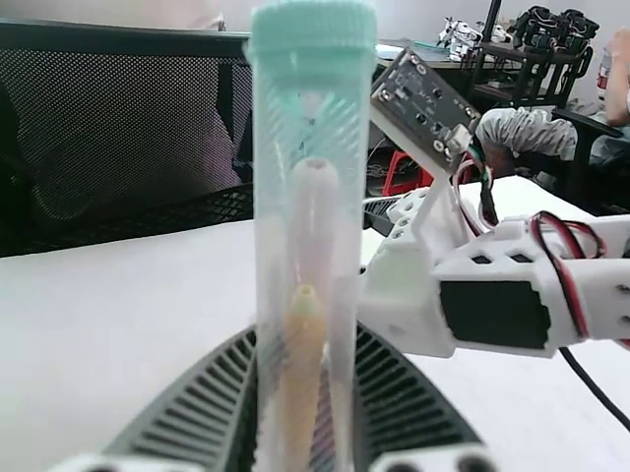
1. Point x=190, y=199 or point x=504, y=37, which one's closer?
point x=190, y=199
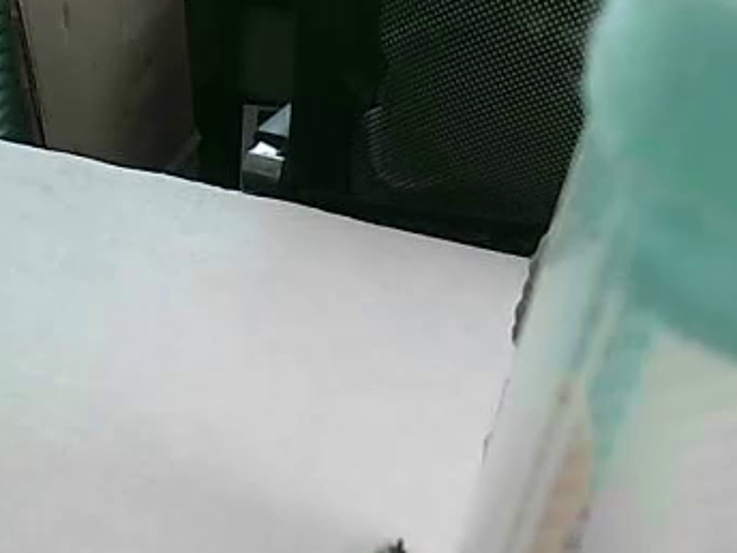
2. Point x=395, y=461 or point x=453, y=48, which one's closer?
point x=395, y=461
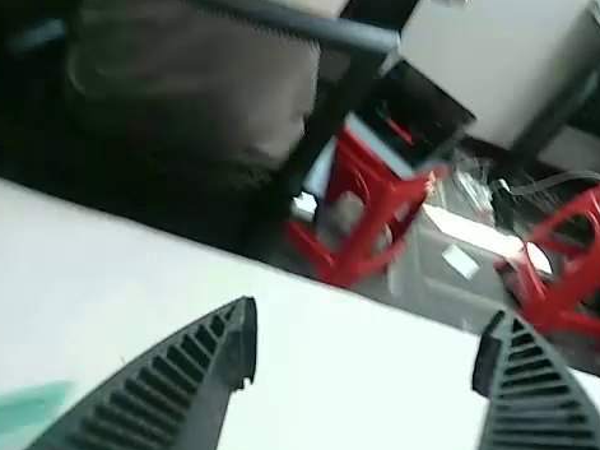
3. Point x=459, y=64 or point x=356, y=448, which one's closer?
point x=356, y=448
